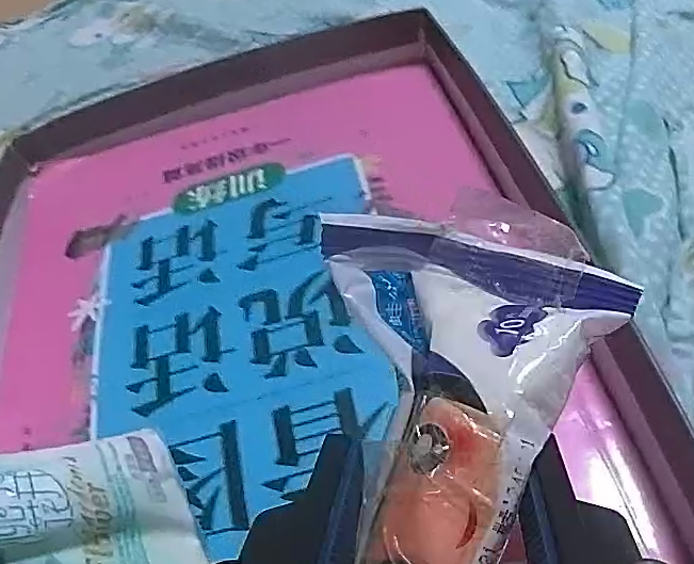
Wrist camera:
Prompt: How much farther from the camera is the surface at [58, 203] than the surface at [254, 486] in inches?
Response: approximately 4.6 inches

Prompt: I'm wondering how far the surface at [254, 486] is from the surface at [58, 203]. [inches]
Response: approximately 7.5 inches

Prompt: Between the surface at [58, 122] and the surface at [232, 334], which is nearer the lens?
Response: the surface at [232, 334]

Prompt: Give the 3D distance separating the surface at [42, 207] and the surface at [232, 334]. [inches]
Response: approximately 5.8 inches

